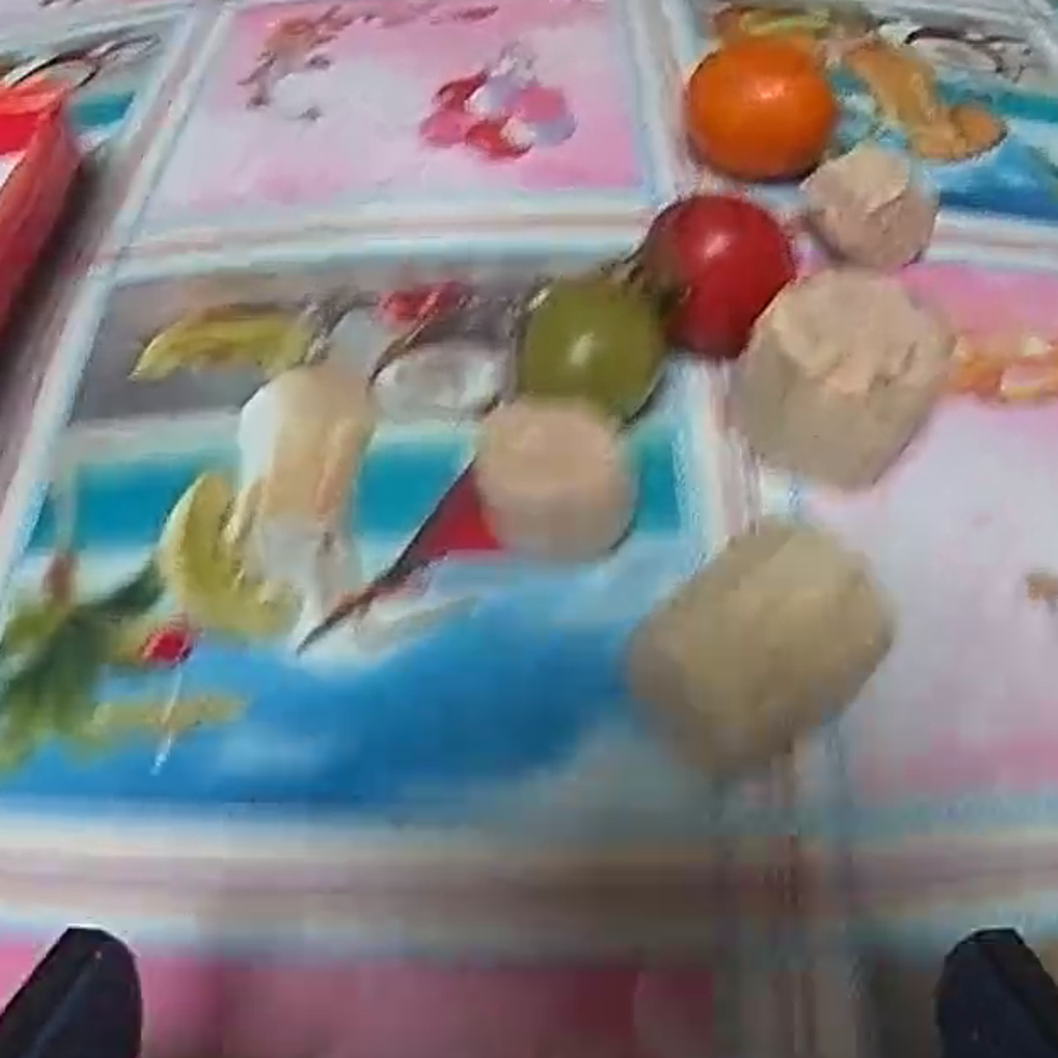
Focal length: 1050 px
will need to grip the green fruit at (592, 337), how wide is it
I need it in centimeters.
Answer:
About 2.5 cm, judging by the image.
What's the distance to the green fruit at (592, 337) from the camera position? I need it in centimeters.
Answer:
It's 17.1 cm away.
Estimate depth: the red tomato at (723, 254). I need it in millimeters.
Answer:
It's about 174 mm away.
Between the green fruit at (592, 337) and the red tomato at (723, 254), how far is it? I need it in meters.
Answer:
roughly 0.030 m
